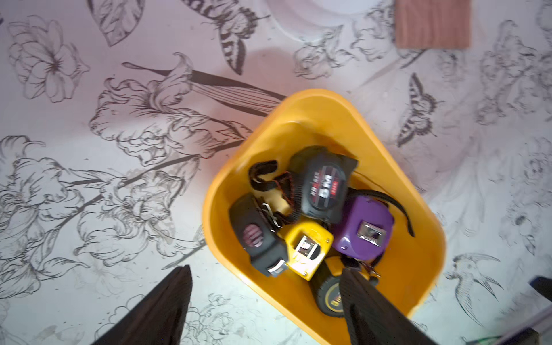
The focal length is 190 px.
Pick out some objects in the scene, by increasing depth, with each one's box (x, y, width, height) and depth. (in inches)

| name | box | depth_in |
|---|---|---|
| black tape measure | [229, 193, 59, 83] | 6.4 |
| black tape measure | [249, 146, 109, 78] | 7.2 |
| white plastic container | [266, 0, 113, 42] | 8.2 |
| yellow tape measure | [279, 221, 54, 60] | 8.2 |
| purple tape measure | [332, 195, 62, 66] | 8.5 |
| yellow plastic bin | [203, 89, 243, 255] | 8.8 |
| brown wooden block | [395, 0, 76, 49] | 9.0 |

